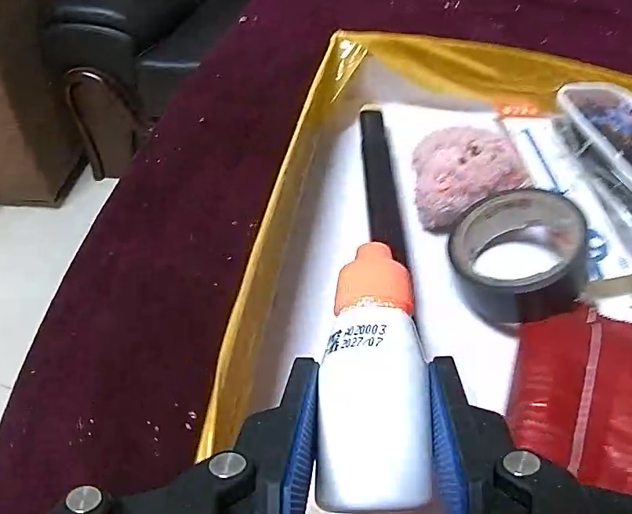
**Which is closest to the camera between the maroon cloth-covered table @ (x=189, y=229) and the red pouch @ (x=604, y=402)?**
the red pouch

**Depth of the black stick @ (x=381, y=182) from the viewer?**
~212 mm

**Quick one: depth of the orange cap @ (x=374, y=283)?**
~120 mm

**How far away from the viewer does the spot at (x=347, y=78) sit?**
~244 mm

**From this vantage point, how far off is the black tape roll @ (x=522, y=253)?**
~192 mm

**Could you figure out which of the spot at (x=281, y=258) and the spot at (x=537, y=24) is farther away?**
the spot at (x=537, y=24)

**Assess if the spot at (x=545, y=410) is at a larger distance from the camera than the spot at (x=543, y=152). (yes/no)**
no

